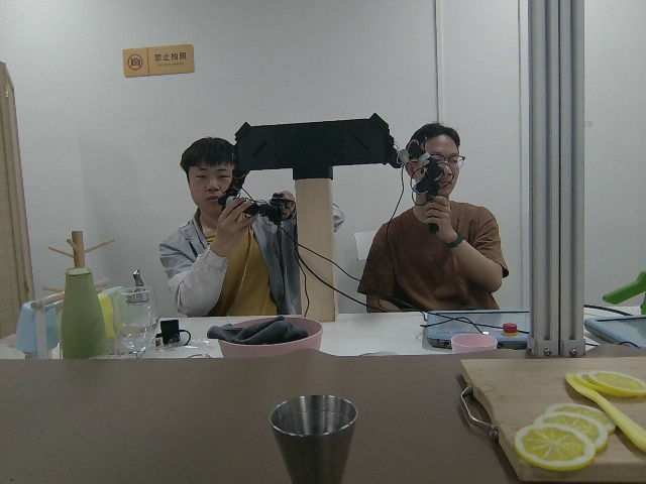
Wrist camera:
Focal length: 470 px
Along the camera's viewing axis, the spot at pixel (78, 49) is two hundred fifty-six centimetres out.
In camera coordinates, the spot at pixel (402, 108) has a depth of two hundred forty-six centimetres.
The z-distance from the camera to the spot at pixel (86, 87) is two hundred fifty-eight centimetres.
The spot at pixel (92, 141) sits two hundred sixty centimetres from the camera.
The range from the camera to the spot at pixel (514, 103) is two hundred forty-one centimetres.
From where the picture was taken, the spot at pixel (360, 44) is about two hundred forty-four centimetres away.
The camera is separated from the spot at pixel (232, 47) by two hundred forty-nine centimetres.
Taking depth into account, the spot at pixel (92, 141) and the spot at pixel (360, 44) are one hundred fifty-six centimetres apart.
